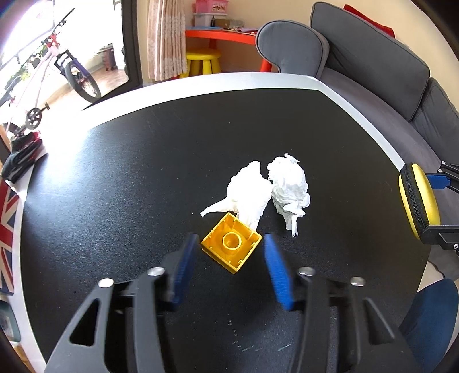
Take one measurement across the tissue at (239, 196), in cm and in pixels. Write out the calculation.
Actual size: about 3.5 cm
Edges: (227, 186), (261, 216)
Size in pixels = sqrt((261 - 227)^2 + (216 - 186)^2) = 45 px
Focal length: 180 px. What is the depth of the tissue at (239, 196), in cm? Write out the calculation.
Distance from the camera = focal length * actual size / size in pixels = 180 * 3.5 / 45 = 14.0 cm
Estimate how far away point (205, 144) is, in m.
0.196
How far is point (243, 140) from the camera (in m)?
0.206
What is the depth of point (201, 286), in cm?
12.0
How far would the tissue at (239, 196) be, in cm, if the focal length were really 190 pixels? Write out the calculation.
Distance from the camera = focal length * actual size / size in pixels = 190 * 3.5 / 45 = 14.8 cm
